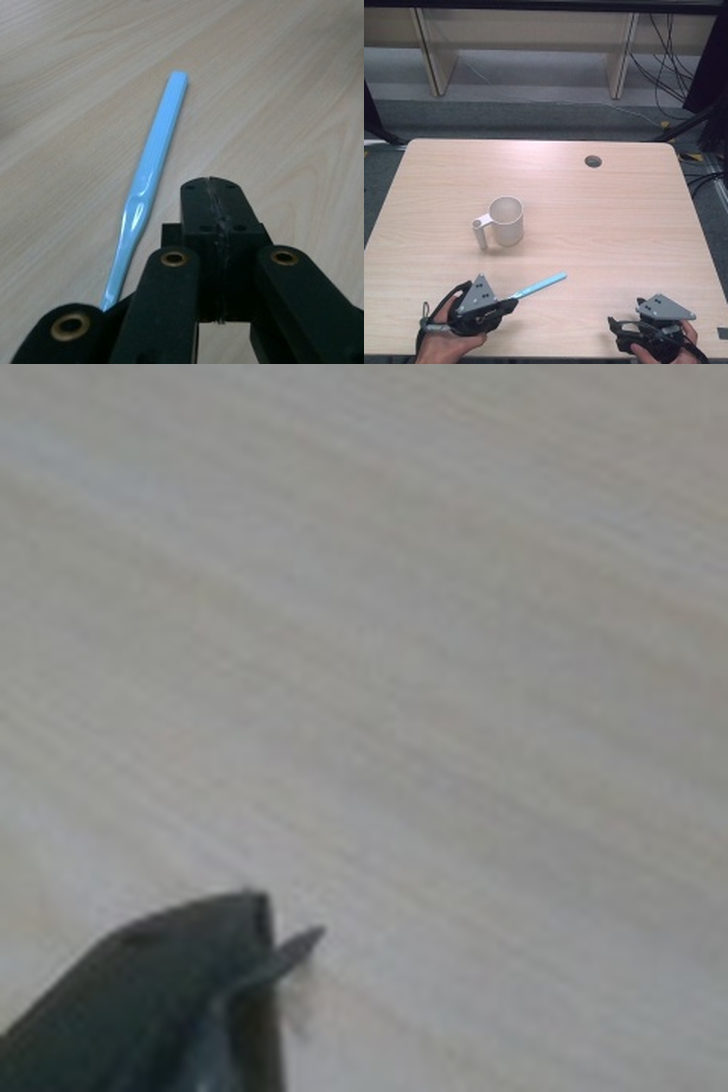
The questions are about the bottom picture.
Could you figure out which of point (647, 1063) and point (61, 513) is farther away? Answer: Point (61, 513).
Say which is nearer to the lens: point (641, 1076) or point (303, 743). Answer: Point (641, 1076).
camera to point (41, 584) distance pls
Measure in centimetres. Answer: 18.5 cm.
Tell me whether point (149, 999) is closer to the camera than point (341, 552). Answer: Yes.
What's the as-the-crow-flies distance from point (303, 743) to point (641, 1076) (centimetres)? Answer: 5.6 cm.
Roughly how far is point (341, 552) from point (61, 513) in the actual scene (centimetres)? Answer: 3.7 cm.
